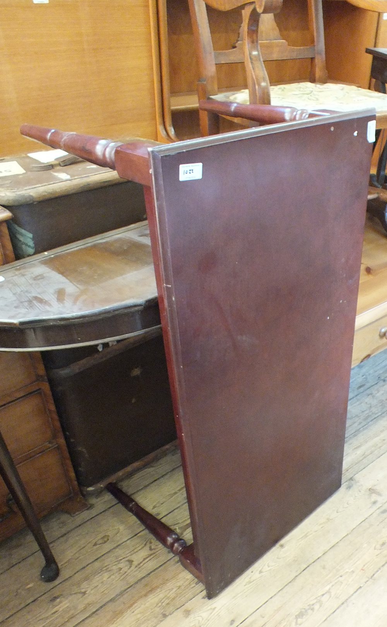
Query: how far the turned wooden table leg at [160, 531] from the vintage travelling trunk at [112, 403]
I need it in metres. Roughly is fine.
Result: Just about 0.4 meters.
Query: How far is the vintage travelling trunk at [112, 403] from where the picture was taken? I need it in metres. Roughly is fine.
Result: I'd say 2.0 meters.
